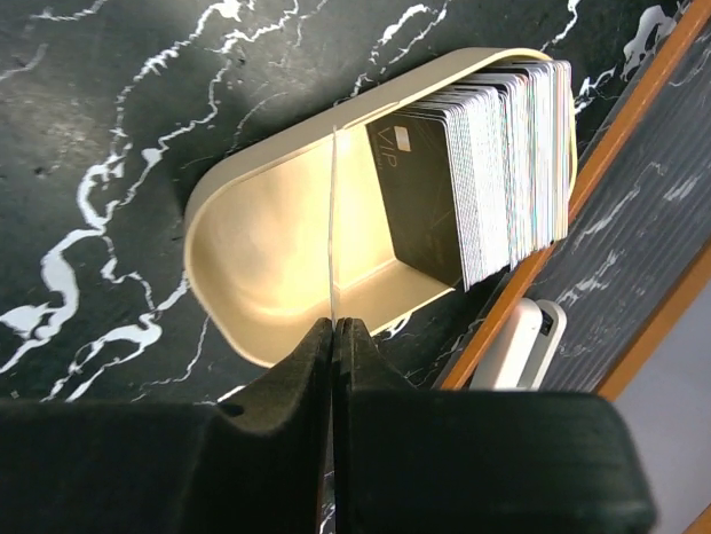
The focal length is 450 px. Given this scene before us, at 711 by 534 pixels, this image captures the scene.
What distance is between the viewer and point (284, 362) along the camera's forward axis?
103mm

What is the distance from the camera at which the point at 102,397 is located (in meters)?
0.24

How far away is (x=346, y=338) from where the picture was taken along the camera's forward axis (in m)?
0.12

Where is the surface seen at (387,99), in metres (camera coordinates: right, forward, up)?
(0.013, 0.186, 0.069)

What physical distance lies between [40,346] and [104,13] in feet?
0.50

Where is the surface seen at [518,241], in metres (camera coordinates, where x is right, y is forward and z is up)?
(0.077, 0.213, 0.012)

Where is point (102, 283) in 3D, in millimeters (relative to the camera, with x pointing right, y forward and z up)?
(-119, 211, -8)

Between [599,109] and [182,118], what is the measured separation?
0.23 metres

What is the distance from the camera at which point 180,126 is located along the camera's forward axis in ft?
0.64

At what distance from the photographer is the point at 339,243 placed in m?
0.24

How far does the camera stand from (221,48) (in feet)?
0.61

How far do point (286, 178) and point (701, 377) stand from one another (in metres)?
0.40

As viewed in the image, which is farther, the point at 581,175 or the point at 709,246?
the point at 709,246

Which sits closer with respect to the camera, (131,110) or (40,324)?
(131,110)

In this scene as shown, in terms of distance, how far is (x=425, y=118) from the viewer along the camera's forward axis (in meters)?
0.18

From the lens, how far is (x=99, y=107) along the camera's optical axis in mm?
180

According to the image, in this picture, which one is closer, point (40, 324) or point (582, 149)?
point (40, 324)

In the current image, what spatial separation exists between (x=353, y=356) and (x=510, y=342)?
0.705ft

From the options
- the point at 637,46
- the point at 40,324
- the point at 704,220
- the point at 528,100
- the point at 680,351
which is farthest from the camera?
the point at 680,351

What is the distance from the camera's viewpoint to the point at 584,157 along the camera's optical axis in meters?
0.28

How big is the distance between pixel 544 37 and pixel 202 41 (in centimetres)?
17.2

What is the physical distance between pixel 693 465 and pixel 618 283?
0.17 m

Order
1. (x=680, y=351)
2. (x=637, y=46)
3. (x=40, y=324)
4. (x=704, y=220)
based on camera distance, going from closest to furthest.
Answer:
(x=40, y=324) → (x=637, y=46) → (x=704, y=220) → (x=680, y=351)
